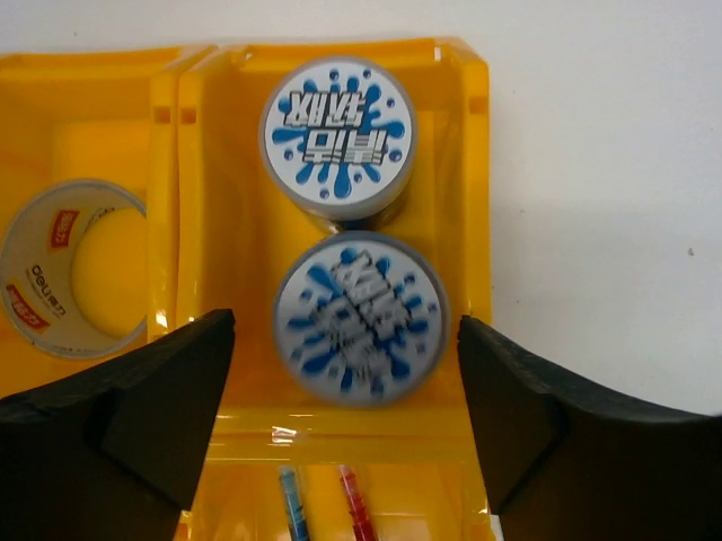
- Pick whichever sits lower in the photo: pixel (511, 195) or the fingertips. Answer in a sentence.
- In the photo, the fingertips appear lower than pixel (511, 195).
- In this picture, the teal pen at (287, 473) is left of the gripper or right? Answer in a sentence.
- In the photo, the teal pen at (287, 473) is found to the left of the gripper.
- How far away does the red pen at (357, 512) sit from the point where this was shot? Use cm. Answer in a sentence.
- The red pen at (357, 512) sits 22.9cm from the camera.
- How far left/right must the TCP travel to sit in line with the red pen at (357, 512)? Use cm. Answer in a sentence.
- The off-center distance of the red pen at (357, 512) from the gripper centerline is 0.4cm right.
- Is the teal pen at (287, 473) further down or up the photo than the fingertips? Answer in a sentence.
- In the photo, the teal pen at (287, 473) appears further down.
